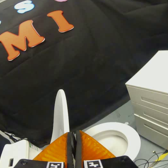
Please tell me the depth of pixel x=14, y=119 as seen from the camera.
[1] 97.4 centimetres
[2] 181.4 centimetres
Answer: 1
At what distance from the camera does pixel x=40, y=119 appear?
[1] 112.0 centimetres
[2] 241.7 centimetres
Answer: 1
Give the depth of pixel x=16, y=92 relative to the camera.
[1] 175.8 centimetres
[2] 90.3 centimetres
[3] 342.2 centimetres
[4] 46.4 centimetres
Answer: 2
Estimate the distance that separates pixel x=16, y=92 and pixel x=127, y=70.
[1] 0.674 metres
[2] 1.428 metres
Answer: 2
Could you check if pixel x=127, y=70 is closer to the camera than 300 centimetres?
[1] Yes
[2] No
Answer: 1
